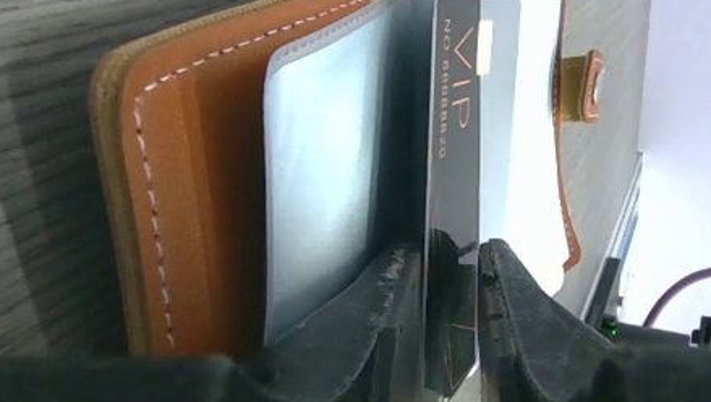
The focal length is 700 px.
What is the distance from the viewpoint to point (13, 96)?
0.232 ft

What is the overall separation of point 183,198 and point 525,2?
11.6 cm

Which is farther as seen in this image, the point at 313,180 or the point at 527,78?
the point at 527,78

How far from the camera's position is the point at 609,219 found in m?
0.520

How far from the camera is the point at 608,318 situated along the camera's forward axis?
0.497 metres

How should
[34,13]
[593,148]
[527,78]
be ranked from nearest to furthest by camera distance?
1. [34,13]
2. [527,78]
3. [593,148]

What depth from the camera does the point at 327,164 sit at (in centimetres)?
10.3

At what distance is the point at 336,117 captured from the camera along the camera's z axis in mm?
103

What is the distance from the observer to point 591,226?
1.446ft

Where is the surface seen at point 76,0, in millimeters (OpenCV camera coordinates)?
(-28, -21, 75)

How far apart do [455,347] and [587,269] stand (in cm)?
33.7

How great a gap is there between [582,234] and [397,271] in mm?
318

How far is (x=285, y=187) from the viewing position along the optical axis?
9.3 centimetres

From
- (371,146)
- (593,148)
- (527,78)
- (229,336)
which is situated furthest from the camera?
(593,148)

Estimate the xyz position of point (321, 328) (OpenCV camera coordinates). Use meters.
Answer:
(-0.004, 0.017, 0.094)

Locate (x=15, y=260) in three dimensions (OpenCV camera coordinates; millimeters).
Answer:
(-33, 6, 74)

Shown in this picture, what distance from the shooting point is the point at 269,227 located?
0.302 feet

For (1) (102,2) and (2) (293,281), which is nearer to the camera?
(1) (102,2)

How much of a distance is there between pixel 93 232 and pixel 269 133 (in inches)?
0.89

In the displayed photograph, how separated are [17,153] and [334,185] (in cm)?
4.5

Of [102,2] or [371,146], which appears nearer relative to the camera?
[102,2]

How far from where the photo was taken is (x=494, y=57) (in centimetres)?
14.7
